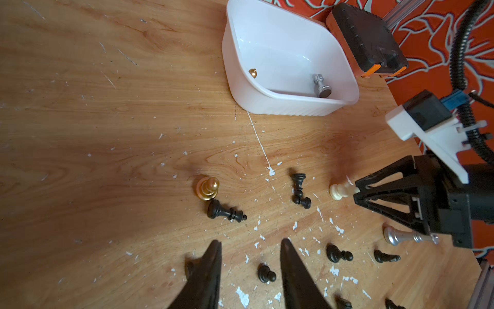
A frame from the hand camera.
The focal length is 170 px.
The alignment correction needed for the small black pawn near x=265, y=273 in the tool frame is 1.7 cm to the right and 11.5 cm down.
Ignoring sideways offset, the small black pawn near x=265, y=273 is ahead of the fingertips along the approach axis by 5.2 cm.
